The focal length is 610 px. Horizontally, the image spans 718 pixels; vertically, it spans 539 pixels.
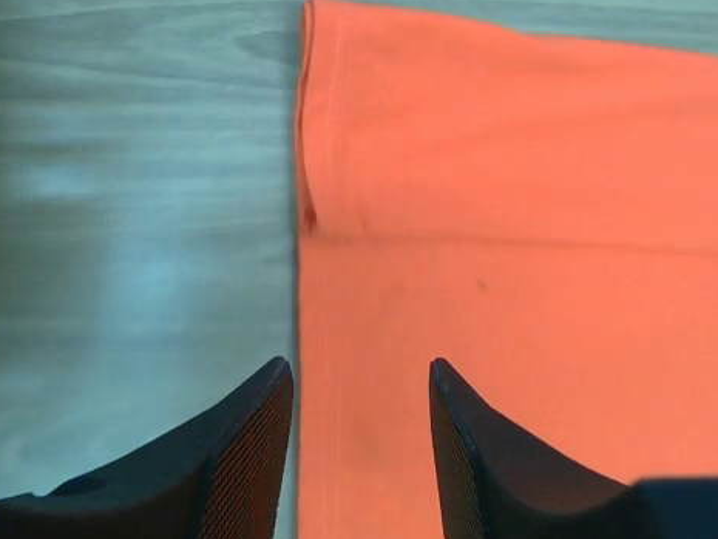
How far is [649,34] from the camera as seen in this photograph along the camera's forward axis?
0.30 metres

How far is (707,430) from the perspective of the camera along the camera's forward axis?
0.31m

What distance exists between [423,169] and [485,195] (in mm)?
33

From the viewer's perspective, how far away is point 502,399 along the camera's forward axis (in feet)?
0.94

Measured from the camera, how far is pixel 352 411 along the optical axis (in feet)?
0.90

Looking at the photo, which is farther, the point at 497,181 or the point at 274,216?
the point at 497,181

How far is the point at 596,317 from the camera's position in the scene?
30.0cm

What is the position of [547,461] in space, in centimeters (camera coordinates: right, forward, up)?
(2.6, 8.1, -2.6)

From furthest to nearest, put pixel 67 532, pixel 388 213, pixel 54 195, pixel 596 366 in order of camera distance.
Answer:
1. pixel 596 366
2. pixel 388 213
3. pixel 54 195
4. pixel 67 532

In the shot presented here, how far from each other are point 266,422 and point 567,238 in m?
0.23

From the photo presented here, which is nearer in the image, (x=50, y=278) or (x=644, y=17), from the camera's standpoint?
(x=50, y=278)

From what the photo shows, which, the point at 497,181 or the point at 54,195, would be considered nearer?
the point at 54,195

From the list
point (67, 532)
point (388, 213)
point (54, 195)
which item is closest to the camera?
point (67, 532)

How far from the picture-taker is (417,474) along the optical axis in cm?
27.9

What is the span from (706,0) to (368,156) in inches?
7.92

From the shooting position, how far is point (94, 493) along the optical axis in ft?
0.23

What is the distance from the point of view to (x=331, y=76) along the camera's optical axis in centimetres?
26.9

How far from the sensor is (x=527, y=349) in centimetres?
29.1

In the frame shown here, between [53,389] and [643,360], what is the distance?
0.28m

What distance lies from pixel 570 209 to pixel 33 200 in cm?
24.0

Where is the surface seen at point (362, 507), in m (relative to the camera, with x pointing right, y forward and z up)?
(0.002, 0.275, -0.110)

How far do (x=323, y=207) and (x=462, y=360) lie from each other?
97 mm

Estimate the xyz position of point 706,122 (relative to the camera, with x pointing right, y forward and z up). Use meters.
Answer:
(0.183, 0.312, 0.077)
